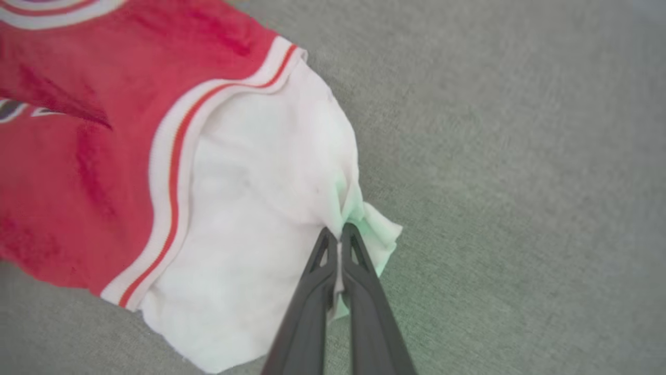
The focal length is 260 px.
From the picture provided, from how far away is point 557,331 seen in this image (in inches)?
5.08

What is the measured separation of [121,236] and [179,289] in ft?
0.115

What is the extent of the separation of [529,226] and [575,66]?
0.100m

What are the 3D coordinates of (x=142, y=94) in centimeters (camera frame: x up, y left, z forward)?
(4.1, 8.4, 11.2)

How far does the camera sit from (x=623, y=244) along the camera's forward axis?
0.134 meters

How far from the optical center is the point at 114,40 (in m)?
0.120

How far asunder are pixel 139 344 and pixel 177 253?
0.232ft

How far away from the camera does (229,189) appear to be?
113mm

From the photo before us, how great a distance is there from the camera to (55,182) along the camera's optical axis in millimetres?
114

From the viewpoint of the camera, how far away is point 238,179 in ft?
0.370

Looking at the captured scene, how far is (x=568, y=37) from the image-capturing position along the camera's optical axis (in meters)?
0.148

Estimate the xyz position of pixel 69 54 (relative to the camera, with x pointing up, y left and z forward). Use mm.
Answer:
(64, 126, 117)

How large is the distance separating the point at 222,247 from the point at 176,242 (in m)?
0.021

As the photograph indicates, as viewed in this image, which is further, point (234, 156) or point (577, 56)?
point (577, 56)

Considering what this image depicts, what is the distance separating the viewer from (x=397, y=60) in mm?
141

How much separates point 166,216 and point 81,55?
0.293 feet

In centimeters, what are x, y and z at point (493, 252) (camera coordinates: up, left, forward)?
(-3.3, -8.2, 13.1)

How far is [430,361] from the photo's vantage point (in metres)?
0.128

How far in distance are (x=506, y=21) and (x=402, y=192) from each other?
0.120 m

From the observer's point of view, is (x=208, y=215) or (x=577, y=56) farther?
(x=577, y=56)
